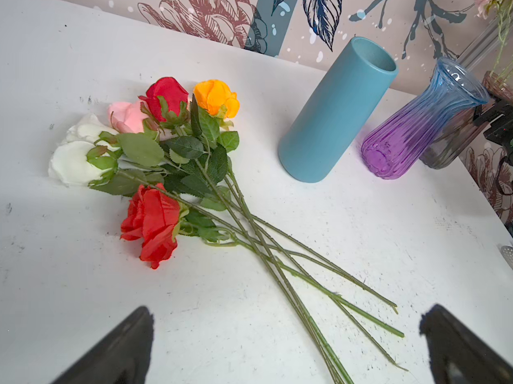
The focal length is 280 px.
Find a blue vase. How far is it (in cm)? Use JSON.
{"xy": [337, 110], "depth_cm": 37.0}
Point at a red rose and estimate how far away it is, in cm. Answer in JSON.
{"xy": [155, 210], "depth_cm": 28.9}
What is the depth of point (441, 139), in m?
0.645
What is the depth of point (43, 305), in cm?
24.8
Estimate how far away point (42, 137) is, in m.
0.330
